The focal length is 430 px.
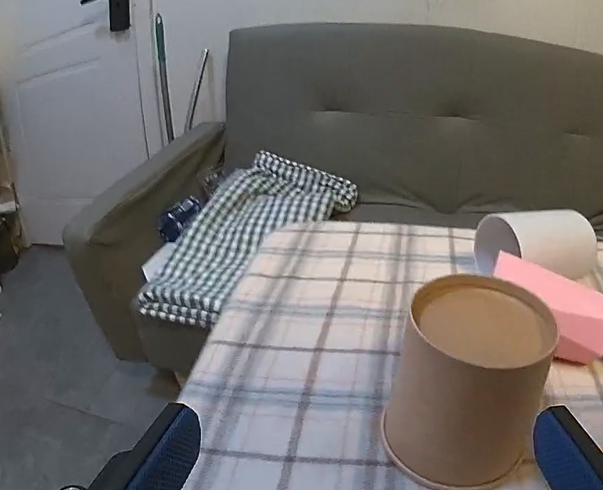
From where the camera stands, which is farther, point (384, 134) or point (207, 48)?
point (207, 48)

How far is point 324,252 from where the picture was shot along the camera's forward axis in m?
0.417

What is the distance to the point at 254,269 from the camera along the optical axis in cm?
39.4

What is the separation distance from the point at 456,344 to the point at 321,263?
230mm

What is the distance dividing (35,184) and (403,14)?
4.967ft

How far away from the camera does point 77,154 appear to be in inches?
55.48

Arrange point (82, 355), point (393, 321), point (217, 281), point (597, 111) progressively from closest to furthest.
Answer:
point (393, 321) < point (217, 281) < point (597, 111) < point (82, 355)

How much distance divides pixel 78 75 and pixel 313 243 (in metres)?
1.302

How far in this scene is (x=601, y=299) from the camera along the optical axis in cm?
24.3

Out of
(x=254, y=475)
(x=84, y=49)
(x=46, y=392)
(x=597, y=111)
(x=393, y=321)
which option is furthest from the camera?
(x=84, y=49)

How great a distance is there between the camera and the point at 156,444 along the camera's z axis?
0.085m

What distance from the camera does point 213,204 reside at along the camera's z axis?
860mm

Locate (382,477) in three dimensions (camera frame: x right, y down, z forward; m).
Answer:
(0.040, 0.122, 0.198)

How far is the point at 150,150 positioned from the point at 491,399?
1.353 metres

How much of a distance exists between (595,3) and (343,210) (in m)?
0.872

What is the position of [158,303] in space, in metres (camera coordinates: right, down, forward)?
(-0.248, 0.095, 0.703)

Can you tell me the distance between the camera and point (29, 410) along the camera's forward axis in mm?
882

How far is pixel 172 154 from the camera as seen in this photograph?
970mm

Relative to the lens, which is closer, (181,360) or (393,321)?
(393,321)

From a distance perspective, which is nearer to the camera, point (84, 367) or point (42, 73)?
point (84, 367)

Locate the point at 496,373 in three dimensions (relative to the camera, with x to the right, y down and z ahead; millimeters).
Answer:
(77, 51, 152)

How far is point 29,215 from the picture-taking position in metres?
1.620

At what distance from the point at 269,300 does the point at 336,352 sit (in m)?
0.083
